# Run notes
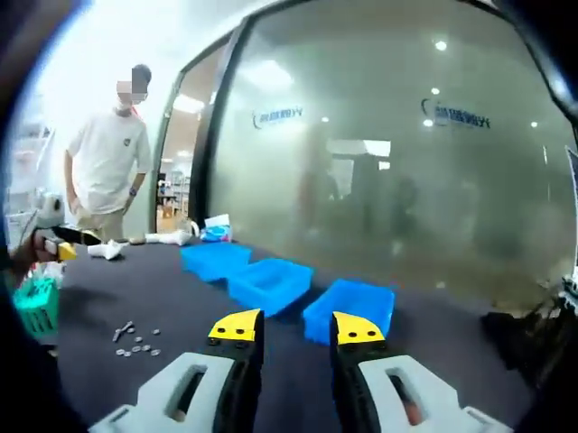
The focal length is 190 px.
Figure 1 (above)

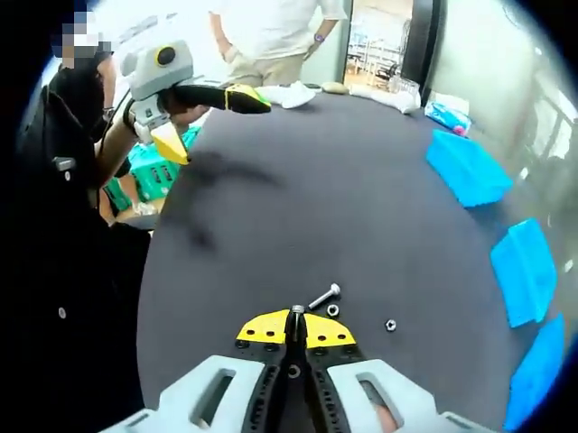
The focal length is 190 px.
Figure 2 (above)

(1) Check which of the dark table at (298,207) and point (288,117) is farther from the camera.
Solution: point (288,117)
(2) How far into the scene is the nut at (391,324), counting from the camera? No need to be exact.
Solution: ~0.11 meters
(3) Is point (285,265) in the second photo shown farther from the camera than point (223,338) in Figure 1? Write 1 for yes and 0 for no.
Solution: 1
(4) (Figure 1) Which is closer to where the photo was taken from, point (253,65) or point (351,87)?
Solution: point (351,87)
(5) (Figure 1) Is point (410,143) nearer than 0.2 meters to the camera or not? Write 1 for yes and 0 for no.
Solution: 0
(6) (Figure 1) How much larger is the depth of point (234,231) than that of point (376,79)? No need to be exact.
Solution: ~0.35 meters
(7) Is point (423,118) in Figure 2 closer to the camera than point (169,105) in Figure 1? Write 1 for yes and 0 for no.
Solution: 1
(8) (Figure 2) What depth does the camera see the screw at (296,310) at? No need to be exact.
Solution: ~0.12 meters
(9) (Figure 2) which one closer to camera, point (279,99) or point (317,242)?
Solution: point (317,242)
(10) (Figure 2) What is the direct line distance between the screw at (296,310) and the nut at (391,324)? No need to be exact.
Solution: ~0.07 meters
